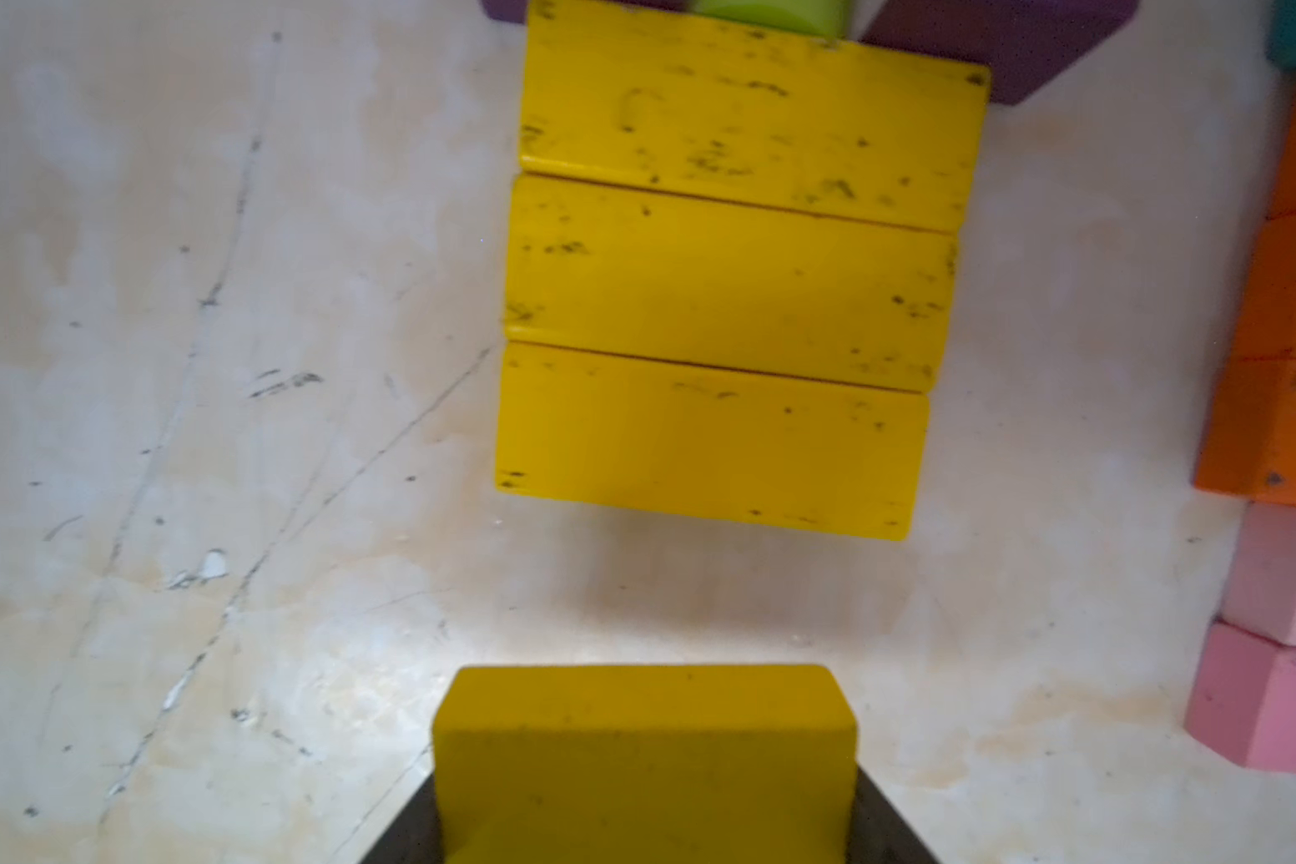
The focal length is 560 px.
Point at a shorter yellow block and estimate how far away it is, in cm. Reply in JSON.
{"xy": [632, 433], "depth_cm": 12.2}
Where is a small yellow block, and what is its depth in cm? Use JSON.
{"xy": [637, 273], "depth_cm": 11.7}
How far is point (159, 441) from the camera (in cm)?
13.1
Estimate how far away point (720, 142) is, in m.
0.114
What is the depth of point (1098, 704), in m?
0.146
